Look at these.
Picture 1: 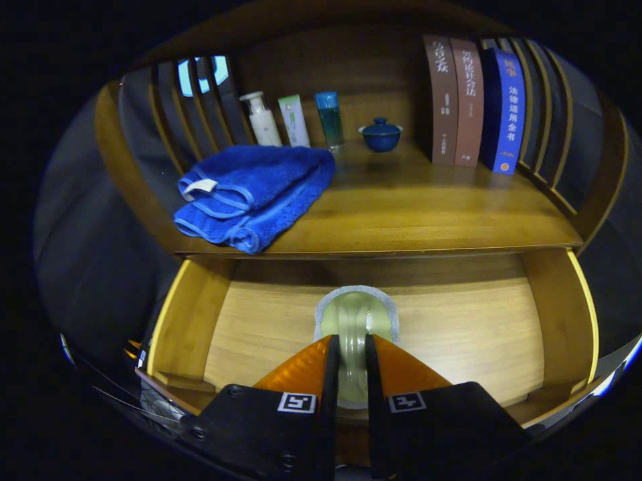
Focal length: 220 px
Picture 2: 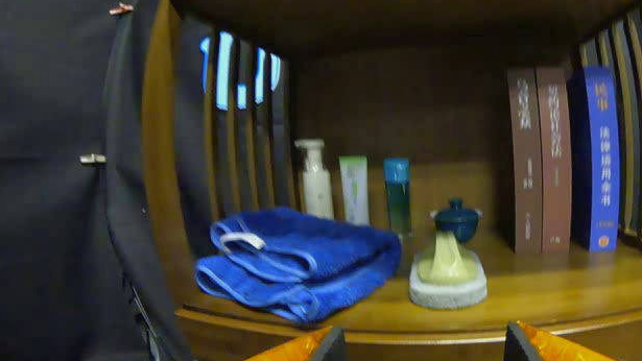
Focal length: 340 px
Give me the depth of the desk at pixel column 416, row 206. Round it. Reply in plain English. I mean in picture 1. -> The desk at pixel column 416, row 206 is at a depth of 9 inches.
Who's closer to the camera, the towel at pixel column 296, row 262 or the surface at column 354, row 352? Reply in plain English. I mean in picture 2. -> Between the towel at pixel column 296, row 262 and the surface at column 354, row 352, the one that comes first in depth is the surface at column 354, row 352.
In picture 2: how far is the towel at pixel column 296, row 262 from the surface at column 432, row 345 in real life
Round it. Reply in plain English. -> As the crow flies, the surface at column 432, row 345 to the towel at pixel column 296, row 262 is 6 inches.
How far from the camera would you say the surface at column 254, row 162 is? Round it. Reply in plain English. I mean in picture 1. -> The z-distance from the camera to the surface at column 254, row 162 is 10 inches.
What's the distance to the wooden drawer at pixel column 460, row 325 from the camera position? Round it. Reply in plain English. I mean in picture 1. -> The distance between the lens and the wooden drawer at pixel column 460, row 325 is 8 inches.
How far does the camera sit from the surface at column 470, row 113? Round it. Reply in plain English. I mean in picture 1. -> Measured from the camera, the surface at column 470, row 113 is 8 inches away.
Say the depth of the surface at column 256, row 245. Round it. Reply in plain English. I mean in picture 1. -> The depth of the surface at column 256, row 245 is 8 inches.
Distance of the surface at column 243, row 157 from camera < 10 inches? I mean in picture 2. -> nope
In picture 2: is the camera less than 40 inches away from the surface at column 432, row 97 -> yep
